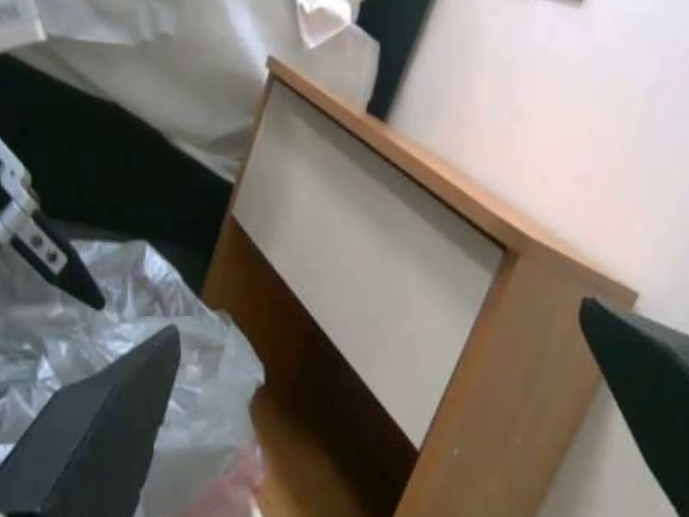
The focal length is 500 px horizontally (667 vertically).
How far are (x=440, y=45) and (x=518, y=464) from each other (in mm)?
545

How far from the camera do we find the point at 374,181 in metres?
0.486

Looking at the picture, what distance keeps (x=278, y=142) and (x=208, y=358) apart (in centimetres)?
30.2

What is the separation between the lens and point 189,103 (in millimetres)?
638

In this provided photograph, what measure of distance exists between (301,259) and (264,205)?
0.091 metres

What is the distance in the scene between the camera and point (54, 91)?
0.535 m

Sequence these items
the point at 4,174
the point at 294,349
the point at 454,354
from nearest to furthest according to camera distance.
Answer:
the point at 4,174
the point at 454,354
the point at 294,349

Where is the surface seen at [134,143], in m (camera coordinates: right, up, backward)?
(-0.262, 0.107, -0.615)

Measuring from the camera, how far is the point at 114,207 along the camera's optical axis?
24.80 inches

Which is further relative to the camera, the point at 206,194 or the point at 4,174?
the point at 206,194

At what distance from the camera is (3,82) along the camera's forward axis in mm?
504

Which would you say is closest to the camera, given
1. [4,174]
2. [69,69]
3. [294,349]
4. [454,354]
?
[4,174]

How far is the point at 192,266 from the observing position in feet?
2.340

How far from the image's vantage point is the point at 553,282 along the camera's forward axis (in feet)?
1.411

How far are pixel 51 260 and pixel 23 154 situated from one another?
26.9 centimetres

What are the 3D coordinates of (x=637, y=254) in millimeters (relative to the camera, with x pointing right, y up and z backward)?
(365, 4, -611)

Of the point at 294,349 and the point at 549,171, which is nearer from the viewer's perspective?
the point at 549,171

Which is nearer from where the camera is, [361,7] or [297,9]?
[297,9]

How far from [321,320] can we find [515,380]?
0.198 m

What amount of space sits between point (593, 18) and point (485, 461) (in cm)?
49.0

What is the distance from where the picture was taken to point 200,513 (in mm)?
282

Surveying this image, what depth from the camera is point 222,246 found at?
66.9 cm

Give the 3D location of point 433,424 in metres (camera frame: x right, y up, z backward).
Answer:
(0.076, -0.106, -0.418)
